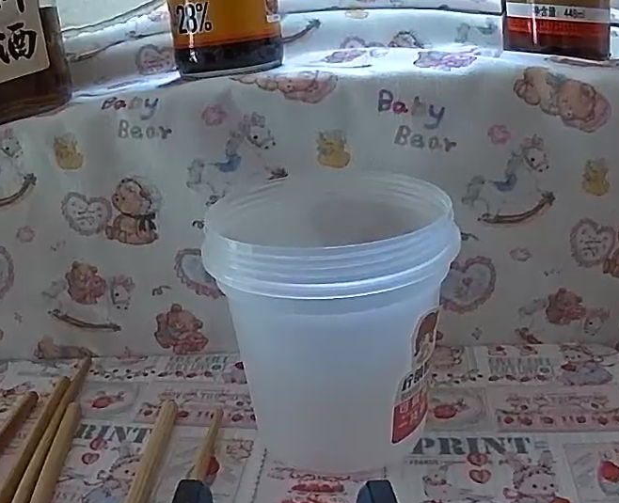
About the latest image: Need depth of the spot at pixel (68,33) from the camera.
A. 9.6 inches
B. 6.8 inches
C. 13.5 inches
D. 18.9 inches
C. 13.5 inches
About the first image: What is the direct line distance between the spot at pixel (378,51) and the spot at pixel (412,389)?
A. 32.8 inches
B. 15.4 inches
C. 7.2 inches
C. 7.2 inches
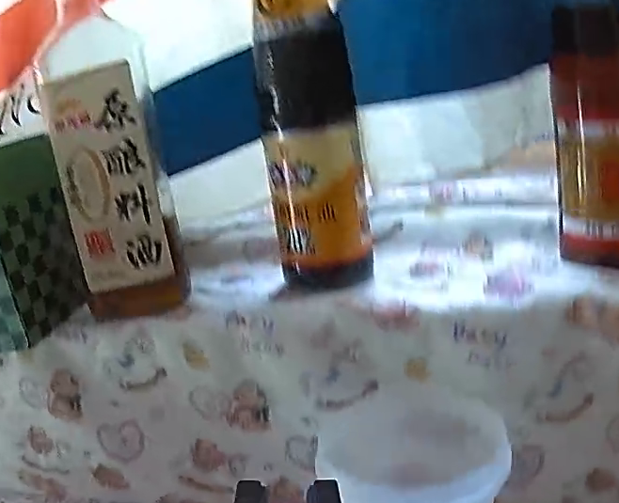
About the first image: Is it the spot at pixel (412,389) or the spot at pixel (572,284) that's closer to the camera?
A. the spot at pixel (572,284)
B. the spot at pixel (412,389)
B. the spot at pixel (412,389)
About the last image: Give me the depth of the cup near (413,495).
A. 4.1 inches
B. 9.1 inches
B. 9.1 inches
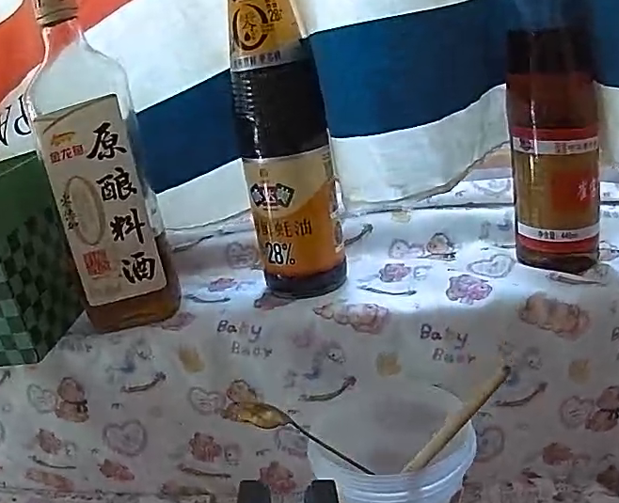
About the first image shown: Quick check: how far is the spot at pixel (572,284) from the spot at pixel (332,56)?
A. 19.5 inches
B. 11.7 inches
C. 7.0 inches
C. 7.0 inches
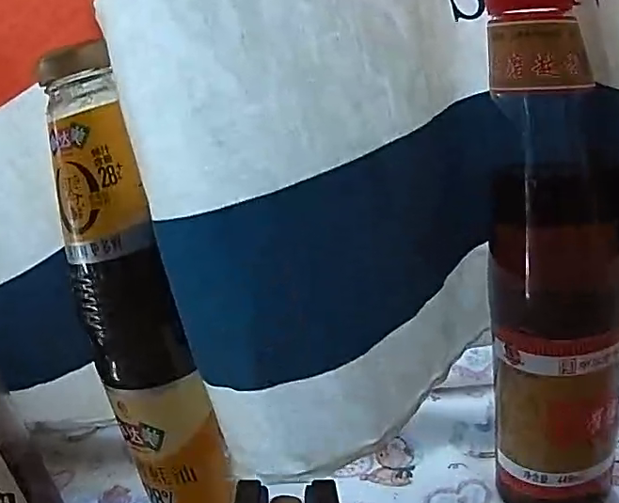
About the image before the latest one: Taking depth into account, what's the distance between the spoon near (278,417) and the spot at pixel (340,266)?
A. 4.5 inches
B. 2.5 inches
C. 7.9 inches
A. 4.5 inches
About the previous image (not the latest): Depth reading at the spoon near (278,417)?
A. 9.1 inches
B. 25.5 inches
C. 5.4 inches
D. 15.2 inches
D. 15.2 inches
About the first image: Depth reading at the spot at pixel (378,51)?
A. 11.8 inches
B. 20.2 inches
A. 11.8 inches
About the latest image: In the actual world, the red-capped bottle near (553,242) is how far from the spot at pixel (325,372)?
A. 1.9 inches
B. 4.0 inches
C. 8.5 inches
B. 4.0 inches
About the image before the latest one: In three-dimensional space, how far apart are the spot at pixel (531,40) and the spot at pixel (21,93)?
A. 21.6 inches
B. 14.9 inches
B. 14.9 inches
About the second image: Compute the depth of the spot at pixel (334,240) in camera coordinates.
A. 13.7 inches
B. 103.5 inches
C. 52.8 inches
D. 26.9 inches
A. 13.7 inches
